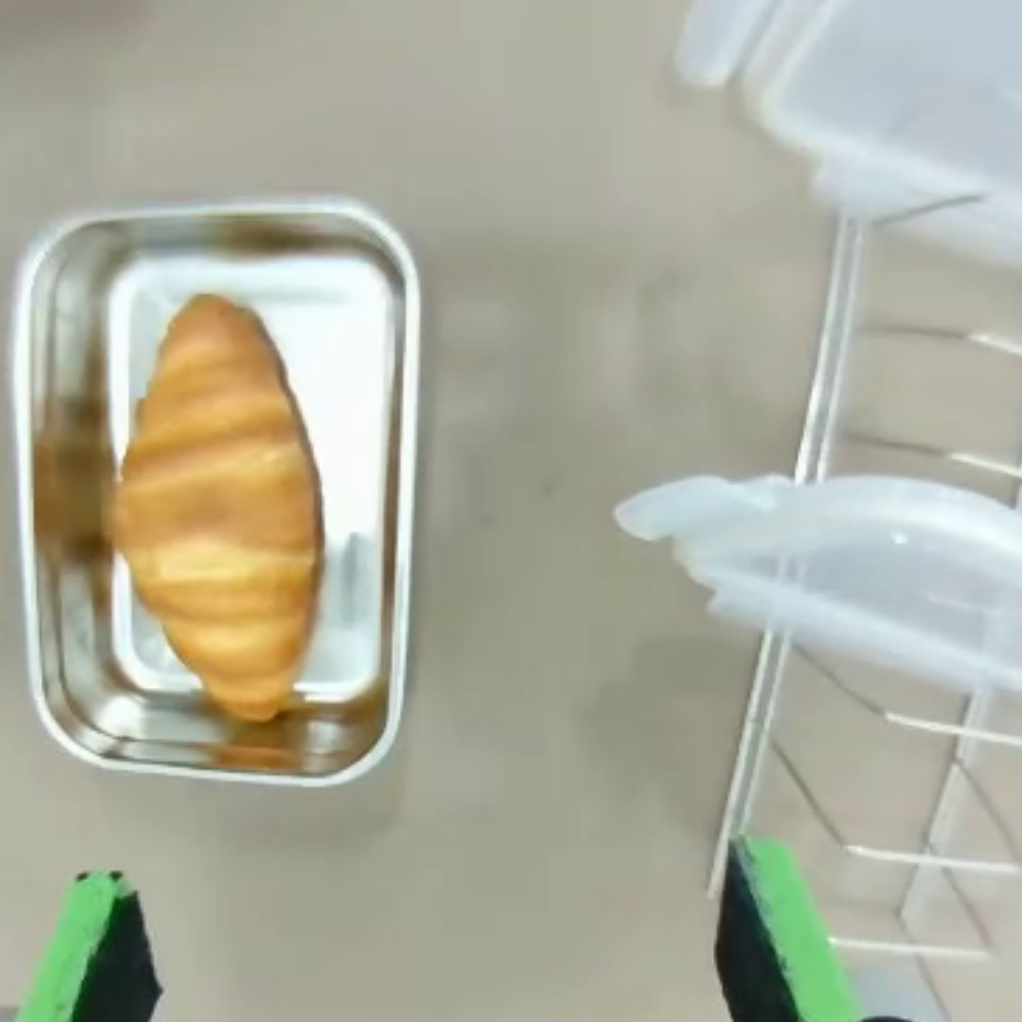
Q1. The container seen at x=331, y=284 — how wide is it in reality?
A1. About 0.133m

